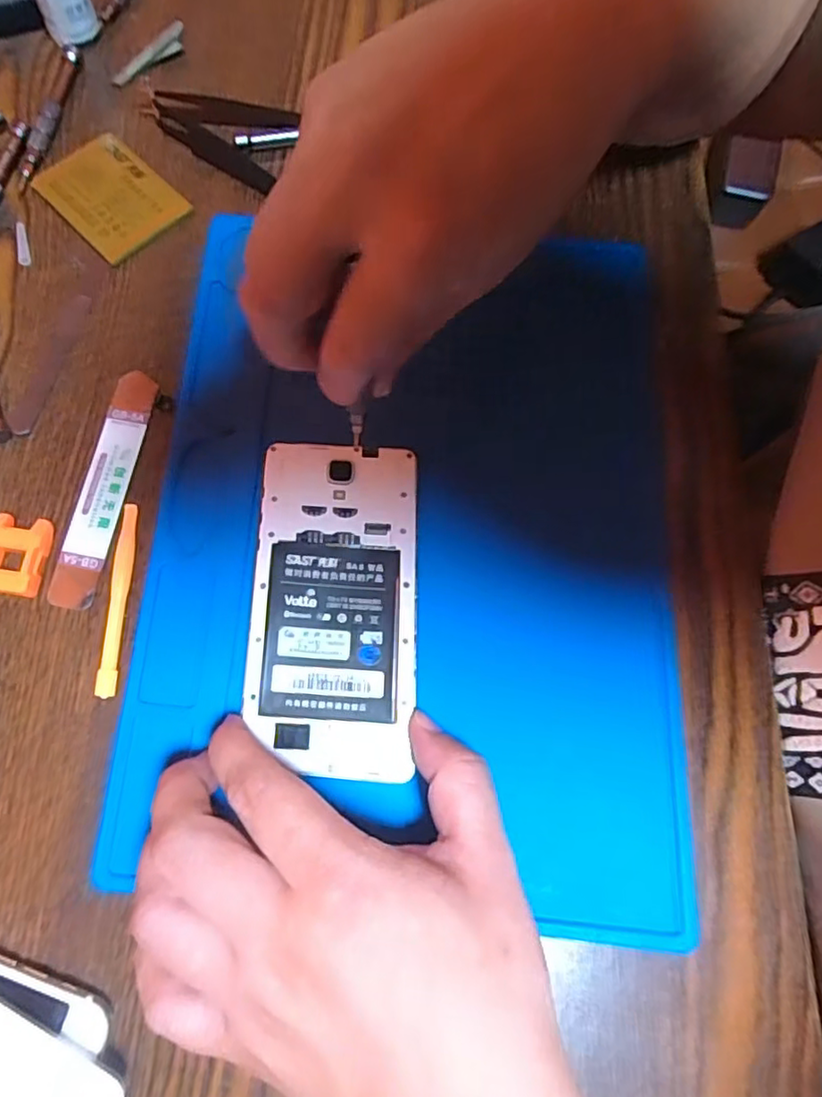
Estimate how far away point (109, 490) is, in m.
0.286
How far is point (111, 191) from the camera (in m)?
0.335
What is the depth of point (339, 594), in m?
0.262
